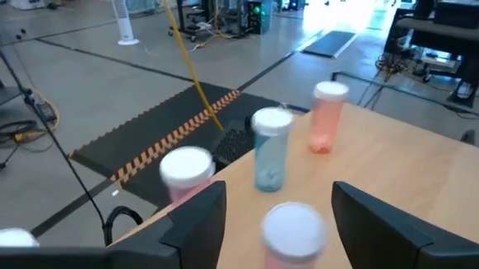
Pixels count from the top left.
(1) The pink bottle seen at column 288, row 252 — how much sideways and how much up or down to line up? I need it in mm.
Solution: Right by 3 mm, down by 15 mm
